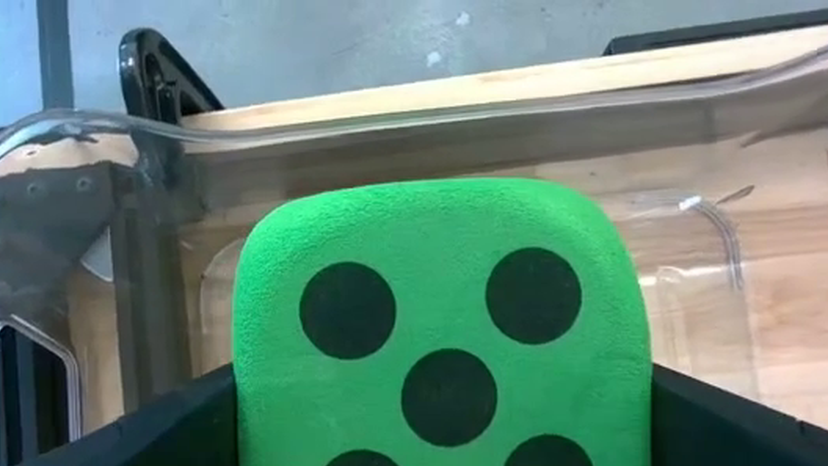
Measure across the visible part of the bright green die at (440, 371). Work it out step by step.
Actual size ≈ 7.1 cm
Endpoints: (236, 371), (650, 371)
Size in the image = 650 − 236 = 414 px
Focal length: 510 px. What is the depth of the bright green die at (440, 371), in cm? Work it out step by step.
Distance from the camera = focal length × actual size / size in the image = 510 × 7.1 / 414 = 8.7 cm
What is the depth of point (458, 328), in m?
0.086
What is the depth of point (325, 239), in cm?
8.6
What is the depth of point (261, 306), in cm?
8.6
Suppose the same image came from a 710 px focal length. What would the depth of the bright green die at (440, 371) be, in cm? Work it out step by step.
Distance from the camera = focal length × actual size / size in the image = 710 × 7.1 / 414 = 12.2 cm
